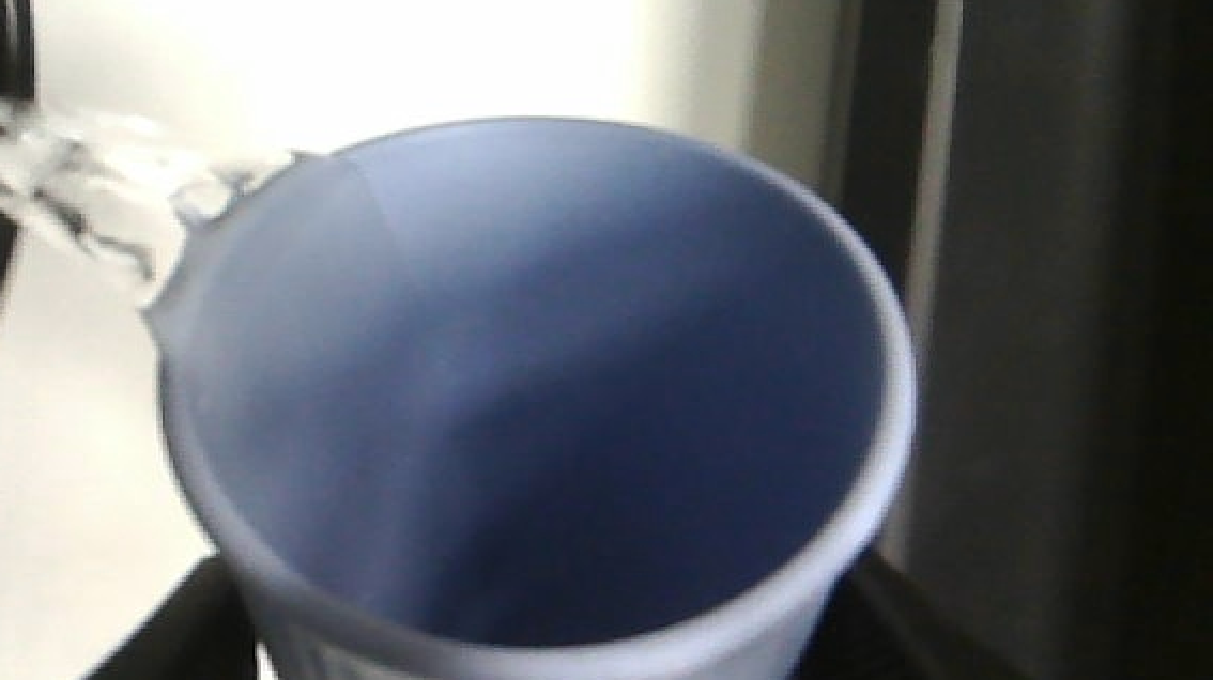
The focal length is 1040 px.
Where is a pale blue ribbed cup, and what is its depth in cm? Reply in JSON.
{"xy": [540, 398], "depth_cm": 16.1}
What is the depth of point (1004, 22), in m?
0.291
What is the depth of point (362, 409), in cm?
14.9
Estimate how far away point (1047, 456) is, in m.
0.301
